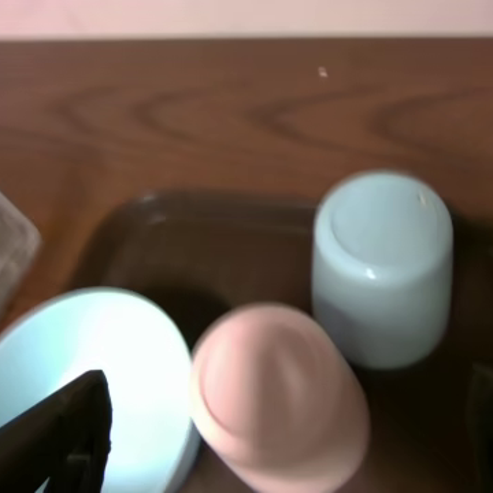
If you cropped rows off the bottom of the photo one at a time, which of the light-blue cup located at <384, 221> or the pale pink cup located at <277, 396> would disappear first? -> The pale pink cup.
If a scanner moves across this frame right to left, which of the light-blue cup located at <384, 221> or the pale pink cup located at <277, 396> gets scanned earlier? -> The light-blue cup.
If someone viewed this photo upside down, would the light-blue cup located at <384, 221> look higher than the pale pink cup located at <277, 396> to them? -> No.
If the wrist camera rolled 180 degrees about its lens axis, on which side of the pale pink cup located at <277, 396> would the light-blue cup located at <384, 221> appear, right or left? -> Left.
